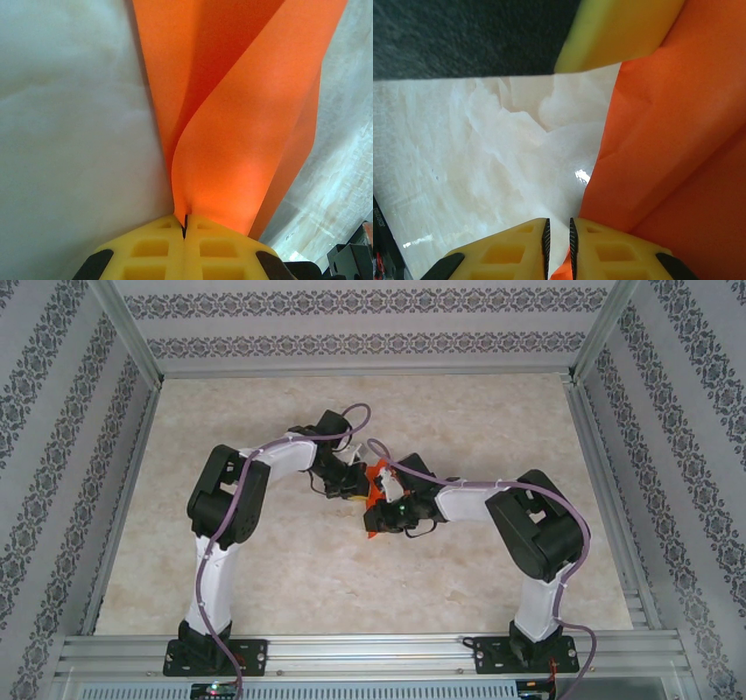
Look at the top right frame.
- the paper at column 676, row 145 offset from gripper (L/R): Right by 0.033 meters
